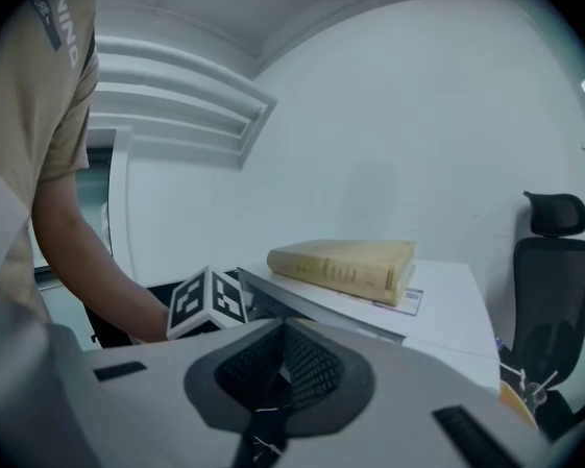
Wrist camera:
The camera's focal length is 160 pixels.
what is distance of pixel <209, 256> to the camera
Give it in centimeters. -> 114 centimeters, roughly.
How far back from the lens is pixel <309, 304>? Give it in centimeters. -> It's 19 centimeters away.
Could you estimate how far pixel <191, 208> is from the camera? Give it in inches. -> It's 41 inches away.
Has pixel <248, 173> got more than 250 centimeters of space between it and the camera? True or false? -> False
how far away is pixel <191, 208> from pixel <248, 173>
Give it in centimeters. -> approx 56 centimeters
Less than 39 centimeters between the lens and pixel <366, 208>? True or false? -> False
